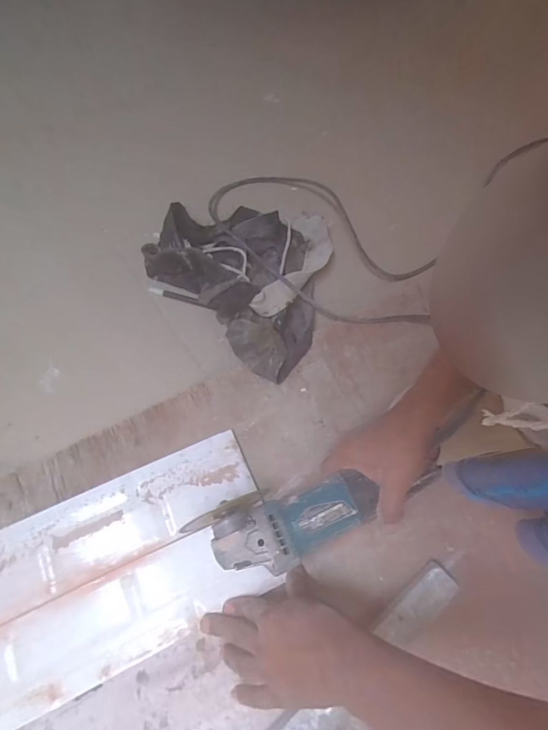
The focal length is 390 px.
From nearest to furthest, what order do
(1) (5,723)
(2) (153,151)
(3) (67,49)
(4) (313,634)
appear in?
(4) (313,634) → (1) (5,723) → (3) (67,49) → (2) (153,151)

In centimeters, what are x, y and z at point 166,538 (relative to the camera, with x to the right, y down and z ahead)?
(-12.2, 19.7, 44.3)

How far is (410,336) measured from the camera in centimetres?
54.8

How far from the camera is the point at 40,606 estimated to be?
0.415m

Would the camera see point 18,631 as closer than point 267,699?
No

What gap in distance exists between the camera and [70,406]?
51.5 cm

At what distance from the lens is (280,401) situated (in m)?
0.514

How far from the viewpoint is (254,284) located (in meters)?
0.530

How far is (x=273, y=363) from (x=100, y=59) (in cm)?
40.8

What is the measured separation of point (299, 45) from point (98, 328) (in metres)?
1.004

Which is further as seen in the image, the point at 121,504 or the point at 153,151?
the point at 153,151

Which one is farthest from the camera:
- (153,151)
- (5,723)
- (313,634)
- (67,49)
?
(153,151)

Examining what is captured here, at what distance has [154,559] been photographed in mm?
436

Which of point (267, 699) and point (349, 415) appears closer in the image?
point (267, 699)

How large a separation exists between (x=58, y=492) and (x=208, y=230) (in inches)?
15.84

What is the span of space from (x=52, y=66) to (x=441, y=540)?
73.9cm

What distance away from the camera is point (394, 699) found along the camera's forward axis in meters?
0.271

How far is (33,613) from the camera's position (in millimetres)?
412

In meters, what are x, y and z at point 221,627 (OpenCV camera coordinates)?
(-0.054, 0.270, 0.402)

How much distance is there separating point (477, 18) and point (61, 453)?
138.1cm

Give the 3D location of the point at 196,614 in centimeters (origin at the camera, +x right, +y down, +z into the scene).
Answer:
(-8.3, 26.7, 41.8)

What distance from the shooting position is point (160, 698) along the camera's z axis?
400 mm

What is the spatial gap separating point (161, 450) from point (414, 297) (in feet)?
1.371
